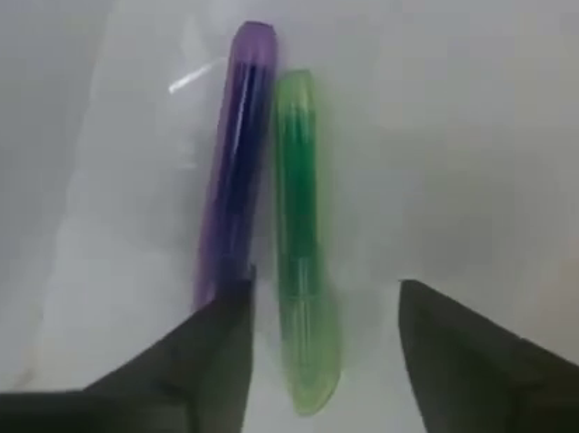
> From the wrist camera's view, toward which side should the purple marker @ column 236, row 166 be moved to get in line with the gripper?
Right
> Image question: is the green marker @ column 304, row 234 up or down from the purple marker @ column 236, row 166?
Down
